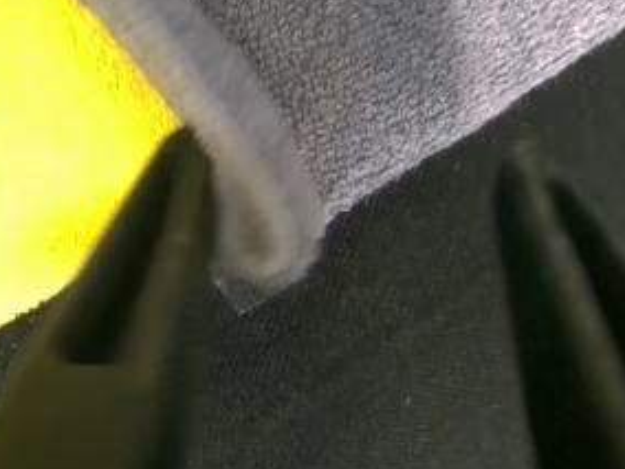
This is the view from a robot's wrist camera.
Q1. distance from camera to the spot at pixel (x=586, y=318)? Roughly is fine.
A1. About 9 cm.

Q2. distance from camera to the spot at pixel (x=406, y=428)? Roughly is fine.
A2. About 17 cm.

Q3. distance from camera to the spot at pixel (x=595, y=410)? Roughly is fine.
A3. About 8 cm.

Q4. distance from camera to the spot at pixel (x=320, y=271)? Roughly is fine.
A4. About 15 cm.

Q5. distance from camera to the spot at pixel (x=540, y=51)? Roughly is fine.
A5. About 15 cm.

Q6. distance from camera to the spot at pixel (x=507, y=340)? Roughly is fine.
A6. About 18 cm.

